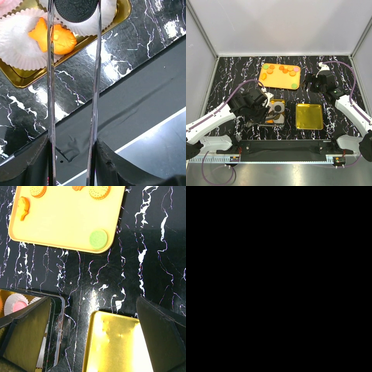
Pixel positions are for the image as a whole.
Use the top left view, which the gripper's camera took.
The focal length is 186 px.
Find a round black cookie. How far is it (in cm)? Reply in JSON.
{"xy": [75, 8], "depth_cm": 14.4}
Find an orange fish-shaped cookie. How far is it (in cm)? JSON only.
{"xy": [64, 40], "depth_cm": 23.1}
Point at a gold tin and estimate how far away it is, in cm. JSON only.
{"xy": [32, 79], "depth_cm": 24.8}
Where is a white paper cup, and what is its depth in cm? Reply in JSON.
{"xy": [108, 16], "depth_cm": 24.3}
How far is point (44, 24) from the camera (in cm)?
23.1
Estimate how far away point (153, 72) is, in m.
0.309
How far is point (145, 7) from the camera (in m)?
0.261
